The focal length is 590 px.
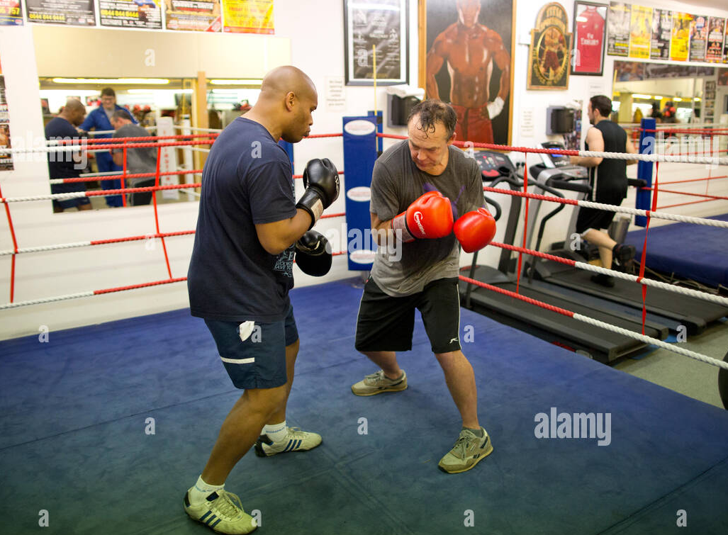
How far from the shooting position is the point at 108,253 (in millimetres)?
3653

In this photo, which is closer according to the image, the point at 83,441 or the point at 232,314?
the point at 232,314

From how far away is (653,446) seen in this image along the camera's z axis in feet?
6.81

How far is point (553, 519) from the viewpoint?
1.70 meters

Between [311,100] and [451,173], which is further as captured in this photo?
[451,173]

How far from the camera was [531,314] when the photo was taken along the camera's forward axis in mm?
3710

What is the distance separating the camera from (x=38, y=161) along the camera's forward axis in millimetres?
3369

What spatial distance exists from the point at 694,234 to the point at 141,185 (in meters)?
5.22

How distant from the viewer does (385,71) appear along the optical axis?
4.58 metres

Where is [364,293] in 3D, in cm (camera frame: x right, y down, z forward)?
(0, 10, 230)

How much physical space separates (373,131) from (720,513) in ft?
9.78

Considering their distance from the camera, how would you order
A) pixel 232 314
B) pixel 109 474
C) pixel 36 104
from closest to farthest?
pixel 232 314
pixel 109 474
pixel 36 104

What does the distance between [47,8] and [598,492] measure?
11.7 feet

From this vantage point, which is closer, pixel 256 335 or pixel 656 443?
pixel 256 335

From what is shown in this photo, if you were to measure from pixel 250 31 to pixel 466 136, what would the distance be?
2068 millimetres

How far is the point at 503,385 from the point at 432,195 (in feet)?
3.53

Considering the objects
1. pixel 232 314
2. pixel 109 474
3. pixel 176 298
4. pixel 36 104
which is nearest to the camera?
pixel 232 314

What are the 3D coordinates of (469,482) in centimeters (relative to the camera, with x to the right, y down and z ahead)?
(34, 70, 189)

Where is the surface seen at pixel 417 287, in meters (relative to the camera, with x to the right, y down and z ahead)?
(0.19, 0.07, 2.14)

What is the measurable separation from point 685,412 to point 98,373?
2.61 m

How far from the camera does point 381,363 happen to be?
2.47 meters

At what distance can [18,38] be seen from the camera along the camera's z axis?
321 cm

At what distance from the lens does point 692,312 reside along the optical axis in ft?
13.0
